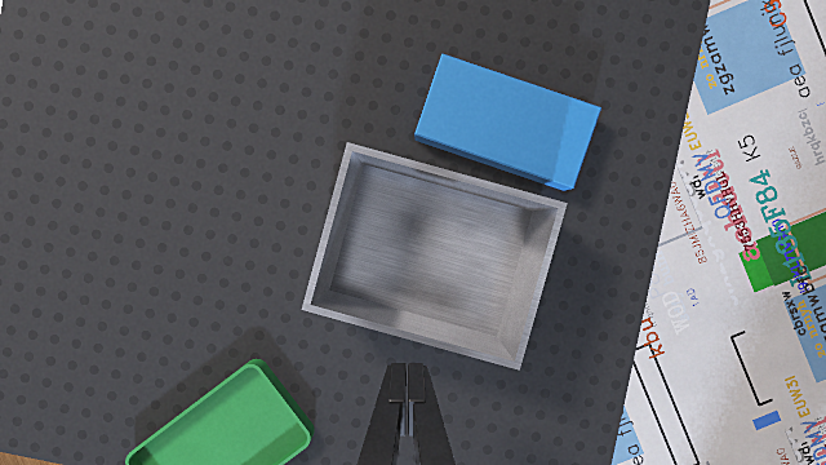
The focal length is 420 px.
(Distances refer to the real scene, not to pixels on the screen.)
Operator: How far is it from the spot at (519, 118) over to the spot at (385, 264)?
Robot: 0.11 m
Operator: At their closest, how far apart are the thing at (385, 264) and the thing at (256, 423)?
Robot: 0.06 m
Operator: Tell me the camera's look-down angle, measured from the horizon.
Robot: 89°
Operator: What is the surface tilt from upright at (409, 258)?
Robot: 90°
